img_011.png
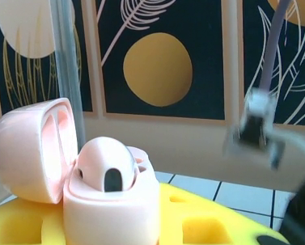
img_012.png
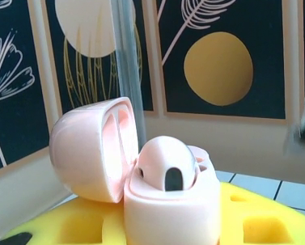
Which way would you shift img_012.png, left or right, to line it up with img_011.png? Left
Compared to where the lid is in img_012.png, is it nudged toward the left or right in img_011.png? Left
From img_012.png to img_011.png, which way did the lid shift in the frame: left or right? Left
